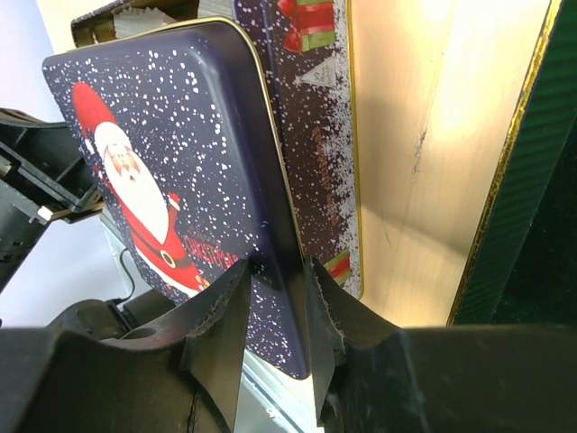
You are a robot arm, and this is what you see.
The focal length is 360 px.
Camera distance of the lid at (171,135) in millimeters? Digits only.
136

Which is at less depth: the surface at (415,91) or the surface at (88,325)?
surface at (415,91)

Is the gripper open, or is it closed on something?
The gripper is closed on the edge of a dark blue lid decorated with a Santa.

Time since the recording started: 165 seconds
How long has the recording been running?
The recording has been running for 165 seconds.

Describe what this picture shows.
A black gripper holds the edge of a dark blue, snow-speckled lid with a Santa on it, beside a Christmas-patterned container on a pale surface.

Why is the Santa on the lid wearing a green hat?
The Santa's hat is red, not green.

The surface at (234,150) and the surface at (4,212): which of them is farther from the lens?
surface at (4,212)

